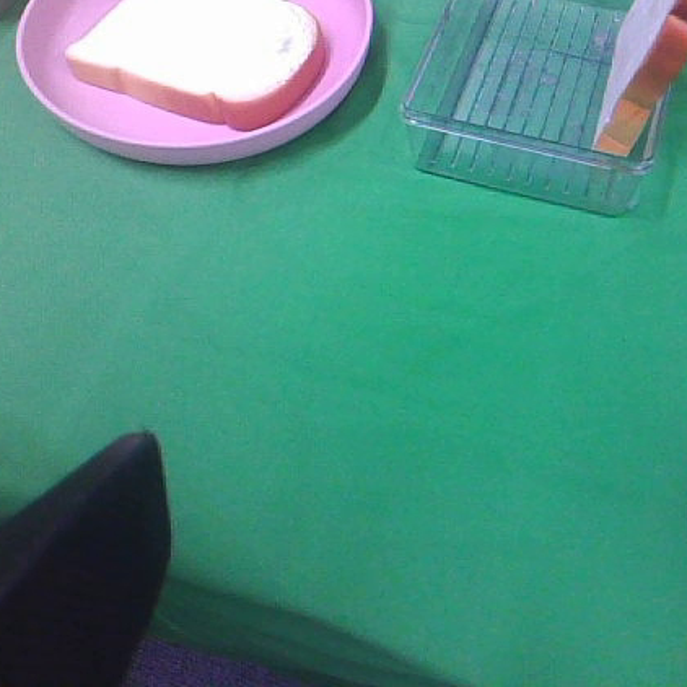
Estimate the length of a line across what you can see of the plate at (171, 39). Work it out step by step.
Actual size ≈ 19.5 cm
Edges: (17, 39), (370, 39)
Apparent size = 370 - 17 = 353 px
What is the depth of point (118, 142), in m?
0.43
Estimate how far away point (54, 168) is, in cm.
44.6
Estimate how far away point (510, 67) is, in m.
0.50
